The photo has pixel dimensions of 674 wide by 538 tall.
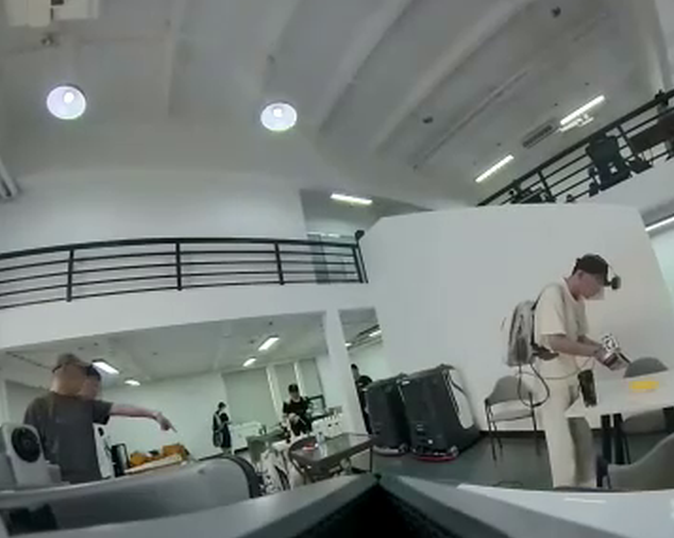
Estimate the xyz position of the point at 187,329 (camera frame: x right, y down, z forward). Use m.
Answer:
(-2.060, 0.742, 3.735)

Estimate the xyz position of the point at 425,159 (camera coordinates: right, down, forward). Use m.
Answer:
(1.818, -2.410, 6.000)

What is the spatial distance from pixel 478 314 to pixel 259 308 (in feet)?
9.578

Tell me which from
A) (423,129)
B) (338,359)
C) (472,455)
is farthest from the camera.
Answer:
(423,129)

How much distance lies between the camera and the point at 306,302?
434.8cm

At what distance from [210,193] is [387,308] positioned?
10.986ft

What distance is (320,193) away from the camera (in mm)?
5504

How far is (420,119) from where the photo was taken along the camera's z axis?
5.216 meters

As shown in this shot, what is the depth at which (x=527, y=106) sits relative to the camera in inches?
180.78

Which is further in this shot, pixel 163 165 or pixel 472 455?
pixel 163 165

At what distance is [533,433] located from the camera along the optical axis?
2.107 m

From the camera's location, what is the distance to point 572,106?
4.321 m

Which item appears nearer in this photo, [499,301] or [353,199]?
[499,301]

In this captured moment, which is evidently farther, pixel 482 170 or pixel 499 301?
pixel 482 170

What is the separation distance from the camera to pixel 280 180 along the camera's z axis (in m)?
5.263

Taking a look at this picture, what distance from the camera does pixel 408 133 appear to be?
216.48 inches

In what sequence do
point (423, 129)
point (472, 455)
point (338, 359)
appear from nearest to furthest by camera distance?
point (472, 455) → point (338, 359) → point (423, 129)

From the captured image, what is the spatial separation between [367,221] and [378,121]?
191.6 centimetres

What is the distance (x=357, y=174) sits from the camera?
19.390 feet

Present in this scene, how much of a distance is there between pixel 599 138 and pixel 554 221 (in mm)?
2148

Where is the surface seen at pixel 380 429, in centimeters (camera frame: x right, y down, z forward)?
(50.4, 198.6, 314.3)

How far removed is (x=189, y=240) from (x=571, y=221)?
4651 millimetres

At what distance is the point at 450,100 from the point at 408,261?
325.9 centimetres
